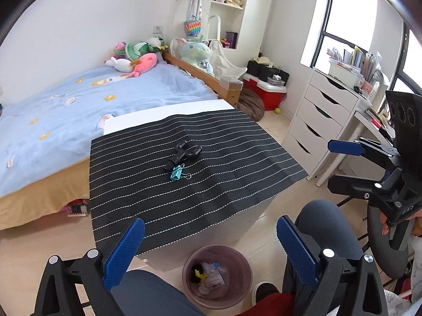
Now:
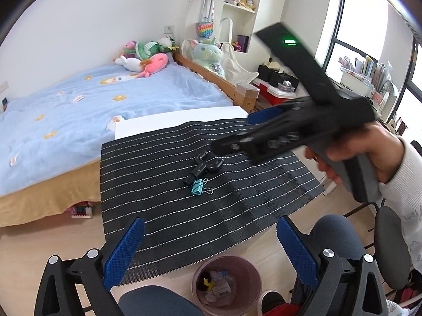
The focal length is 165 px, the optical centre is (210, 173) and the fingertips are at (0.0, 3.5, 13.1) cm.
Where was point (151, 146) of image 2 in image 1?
[136, 139]
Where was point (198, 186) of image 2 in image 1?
[176, 172]
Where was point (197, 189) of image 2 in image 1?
[176, 175]
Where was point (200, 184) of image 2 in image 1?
[178, 170]
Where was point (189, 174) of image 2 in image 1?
[168, 161]
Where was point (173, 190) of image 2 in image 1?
[154, 177]
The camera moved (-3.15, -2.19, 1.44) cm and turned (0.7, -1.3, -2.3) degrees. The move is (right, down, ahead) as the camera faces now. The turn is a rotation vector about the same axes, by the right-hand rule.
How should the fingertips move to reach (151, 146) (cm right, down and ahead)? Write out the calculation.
Match in image 1: (136, 139)
Lens distortion: small
With the camera's turn undone = (136, 139) rotated by (-0.7, 1.3, 2.3) degrees = (142, 139)
Parallax in x = 142 - 151 = -9 px, too small to triangulate
Depth by eye ~ 32.9 cm
Right of the camera ~ -12.5 cm
Down from the camera ~ -5.8 cm
Offset = (right, down, depth) - fingertips = (-12.5, -5.8, 32.9) - (0.0, 3.5, 13.1) = (-12.5, -9.3, 19.8) cm
If I closed now, would that point be between the fingertips? no
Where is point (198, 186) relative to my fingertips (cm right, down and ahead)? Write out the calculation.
Match in image 1: (176, 172)
Lens distortion: small
With the camera's turn undone = (176, 172) rotated by (-0.7, 1.3, 2.3) degrees = (180, 173)
Parallax in x = 180 - 198 = -18 px
Pixels from centre = 180 - 210 = -30 px
Depth = (focal length * move right - pixels from centre * move ahead) / parallax = (165 * (-3.15) - (-30) * 1.44) / (-18) = (-519.75 - (-43.2)) / (-18) = -476.55 / (-18) = 26.5 cm
Right of the camera = (x - centre x) * depth / focal length = (198 - 210) * 26.5 / 165 = -1.9 cm
Down from the camera = (y - centre y) * depth / focal length = (186 - 173) * 26.5 / 165 = 2.1 cm
Offset = (right, down, depth) - fingertips = (-1.9, 2.1, 26.5) - (0.0, 3.5, 13.1) = (-1.9, -1.4, 13.4) cm
If I closed now, would that point be between the fingertips? no
